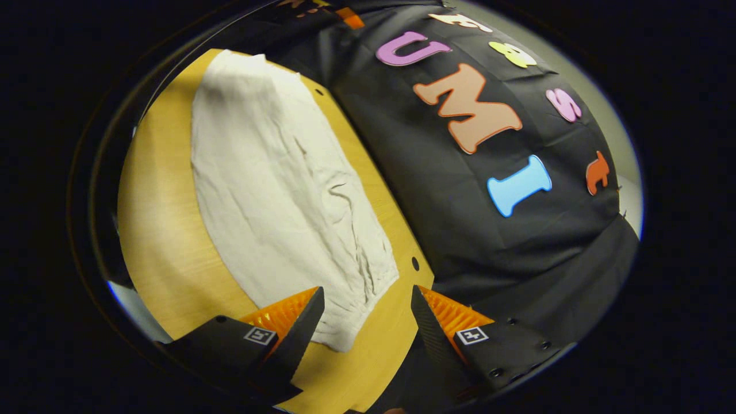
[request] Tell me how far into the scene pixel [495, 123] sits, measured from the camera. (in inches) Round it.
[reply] 18
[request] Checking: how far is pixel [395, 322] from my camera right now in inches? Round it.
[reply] 13
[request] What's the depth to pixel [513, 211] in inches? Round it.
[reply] 21
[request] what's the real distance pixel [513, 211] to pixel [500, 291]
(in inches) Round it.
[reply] 17
